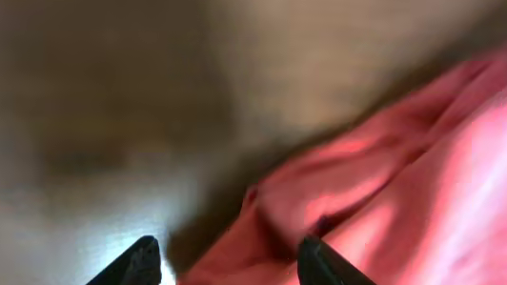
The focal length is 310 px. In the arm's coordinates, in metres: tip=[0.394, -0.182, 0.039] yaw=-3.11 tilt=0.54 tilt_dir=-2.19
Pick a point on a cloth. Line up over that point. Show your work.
Cloth: at (411, 193)
Going straight down, the gripper lands at: (193, 214)
Gap right in the image ≈ 0.103 m
Gap up in the image ≈ 0.008 m
Image right, in the arm's axes = (cos(yaw), sin(yaw)) = (cos(-3.11), sin(-3.11)) = (-1.000, -0.032)
Image up, in the arm's axes = (-sin(yaw), cos(yaw)) = (0.032, -1.000)
Move = gap right × image right + gap up × image up = 0.103 × (-1.000, -0.032) + 0.008 × (0.032, -1.000) = (-0.103, -0.011) m
Goal = tip + move = (0.394, -0.182) + (-0.103, -0.011) = (0.291, -0.193) m
Length of the move = √((-0.103)² + (-0.011)²) = 0.104 m
Lined up before the move (within 0.02 m)? 0.104 ≥ 0.02, so no
